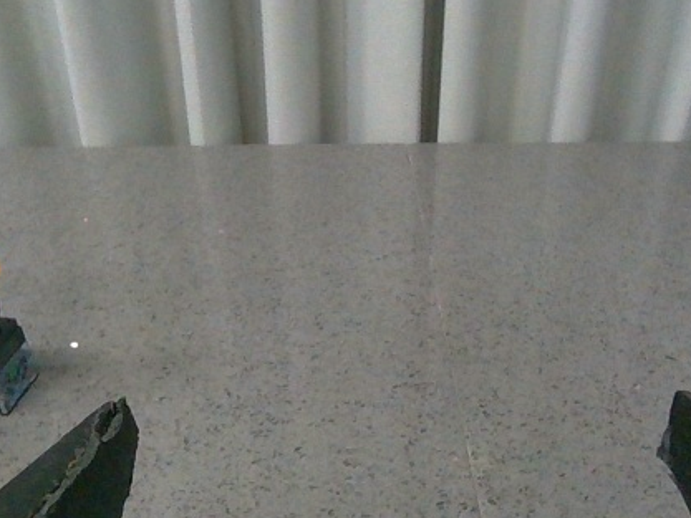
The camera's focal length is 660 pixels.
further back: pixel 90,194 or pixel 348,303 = pixel 90,194
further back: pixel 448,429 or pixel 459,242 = pixel 459,242
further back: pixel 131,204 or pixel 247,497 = pixel 131,204
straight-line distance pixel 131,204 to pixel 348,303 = 0.240 m
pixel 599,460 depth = 0.308 m
